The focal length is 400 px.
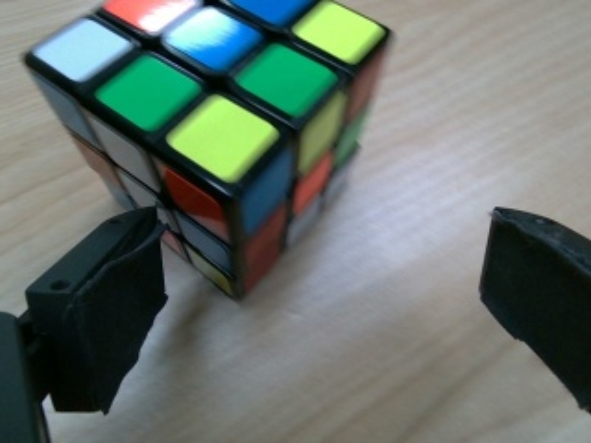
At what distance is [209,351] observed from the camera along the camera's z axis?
0.358 ft

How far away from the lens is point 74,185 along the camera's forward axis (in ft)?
0.425

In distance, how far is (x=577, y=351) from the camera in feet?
0.232

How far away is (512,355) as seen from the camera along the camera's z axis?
0.115 m

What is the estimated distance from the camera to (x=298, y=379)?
108 millimetres

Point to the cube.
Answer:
(213,139)

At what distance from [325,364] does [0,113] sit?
0.470 ft

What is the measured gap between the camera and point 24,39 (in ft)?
0.523

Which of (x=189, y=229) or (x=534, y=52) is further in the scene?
(x=534, y=52)

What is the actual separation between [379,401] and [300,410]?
0.021 metres

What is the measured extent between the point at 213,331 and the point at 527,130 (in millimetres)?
138

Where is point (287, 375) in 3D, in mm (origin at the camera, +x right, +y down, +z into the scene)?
(-2, 42, 108)

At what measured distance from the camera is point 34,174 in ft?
0.428

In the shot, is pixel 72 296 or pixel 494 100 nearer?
pixel 72 296

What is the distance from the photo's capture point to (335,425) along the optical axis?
10.3 centimetres

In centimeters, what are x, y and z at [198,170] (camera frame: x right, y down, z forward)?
(-1.8, -0.9, 7.3)

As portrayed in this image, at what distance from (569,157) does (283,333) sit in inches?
4.93

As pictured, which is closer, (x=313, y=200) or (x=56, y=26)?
(x=313, y=200)
